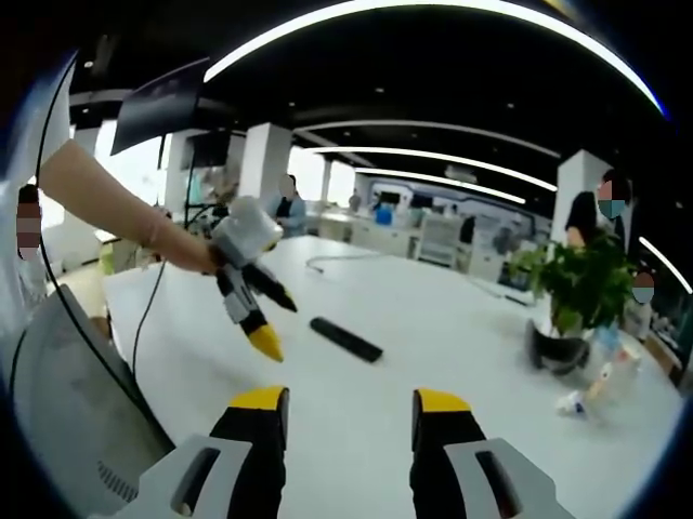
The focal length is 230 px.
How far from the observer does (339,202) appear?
497.5 centimetres

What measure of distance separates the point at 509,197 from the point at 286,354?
5736 mm

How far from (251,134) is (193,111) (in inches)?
47.14

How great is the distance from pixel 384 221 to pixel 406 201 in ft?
6.521

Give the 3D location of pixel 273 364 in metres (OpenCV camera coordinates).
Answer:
(-0.110, 0.127, 0.311)

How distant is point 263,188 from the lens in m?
3.406

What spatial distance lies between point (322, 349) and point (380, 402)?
0.138 metres

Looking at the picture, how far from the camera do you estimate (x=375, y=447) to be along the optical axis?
201mm

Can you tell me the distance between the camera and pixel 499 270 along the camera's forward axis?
221.6 cm

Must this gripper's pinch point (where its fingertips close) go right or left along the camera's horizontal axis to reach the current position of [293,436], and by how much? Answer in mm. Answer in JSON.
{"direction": "left", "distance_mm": 69}

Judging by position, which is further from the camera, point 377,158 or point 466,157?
point 377,158

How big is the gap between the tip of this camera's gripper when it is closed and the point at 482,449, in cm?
8.5

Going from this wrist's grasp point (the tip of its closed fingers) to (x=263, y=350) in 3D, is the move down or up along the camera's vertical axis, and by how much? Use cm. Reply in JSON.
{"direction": "down", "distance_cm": 2.7}

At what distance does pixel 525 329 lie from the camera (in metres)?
0.510

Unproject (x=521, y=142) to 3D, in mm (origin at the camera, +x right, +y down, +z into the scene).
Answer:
(2569, -2035, 2193)

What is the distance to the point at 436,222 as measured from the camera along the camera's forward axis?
240.3cm

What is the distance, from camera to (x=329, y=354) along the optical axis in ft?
1.176

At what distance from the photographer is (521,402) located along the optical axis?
253 mm

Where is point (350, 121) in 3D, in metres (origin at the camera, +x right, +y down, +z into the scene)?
(0.045, -2.632, 3.167)

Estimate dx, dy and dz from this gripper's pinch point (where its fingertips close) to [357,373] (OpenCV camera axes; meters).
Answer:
(0.004, 0.085, 0.194)

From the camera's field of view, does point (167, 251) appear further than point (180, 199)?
No

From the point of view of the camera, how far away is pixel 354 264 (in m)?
0.909

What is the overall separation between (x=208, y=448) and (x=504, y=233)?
3.490 meters

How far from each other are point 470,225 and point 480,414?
128.91 inches

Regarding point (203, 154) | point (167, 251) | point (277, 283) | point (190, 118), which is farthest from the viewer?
point (190, 118)

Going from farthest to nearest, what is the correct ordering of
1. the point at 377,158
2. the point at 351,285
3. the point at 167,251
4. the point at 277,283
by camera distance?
the point at 377,158 > the point at 351,285 > the point at 277,283 > the point at 167,251
